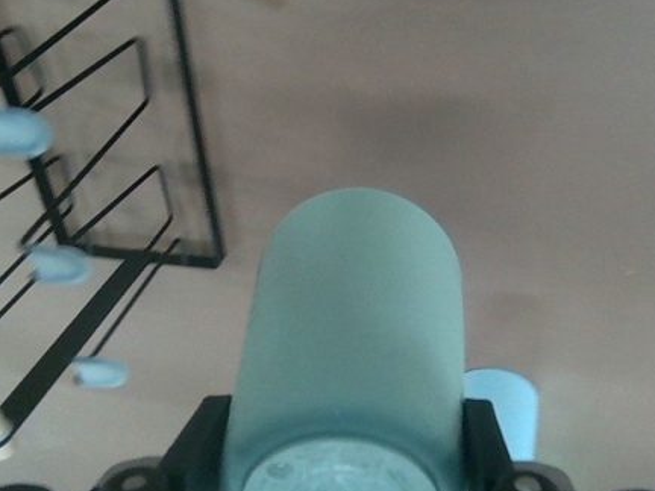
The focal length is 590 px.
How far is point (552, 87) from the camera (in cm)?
34.3
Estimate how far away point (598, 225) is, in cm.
38.9
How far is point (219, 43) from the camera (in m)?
0.36
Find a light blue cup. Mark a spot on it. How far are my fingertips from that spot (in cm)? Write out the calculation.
Where the fingertips would meet: pixel (351, 426), depth ≈ 16.4 cm
Light blue cup: pixel (344, 479), depth ≈ 12.7 cm
Forward = object depth - fingertip depth = 12.7 - 16.4 = -3.7 cm
Right of the fingertips ≈ 0.1 cm
Down from the fingertips ≈ -0.2 cm
Straight-line distance = √(forward² + right² + down²) = √((-3.7)² + 0.1² + (-0.2)²) = 3.7 cm
